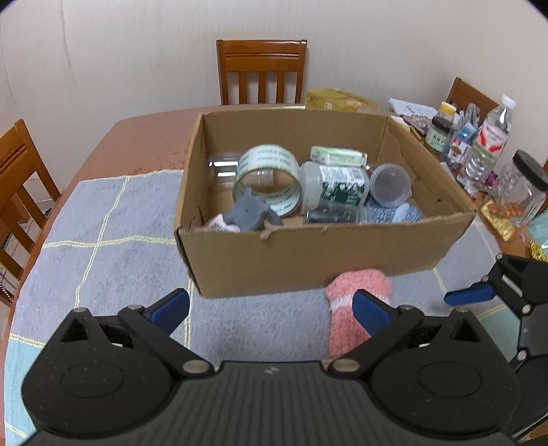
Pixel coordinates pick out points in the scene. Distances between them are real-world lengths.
The distance separating the spot at (335, 303) and the spot at (223, 79) is roughly 1035 millimeters.
The distance separating the spot at (78, 262) and the spot at (402, 57) is roughly 1445 millimeters.
The distance separating the spot at (184, 26) and the spot at (98, 147) is roughly 737 millimeters.
The depth of the spot at (223, 79) is 934 millimeters.
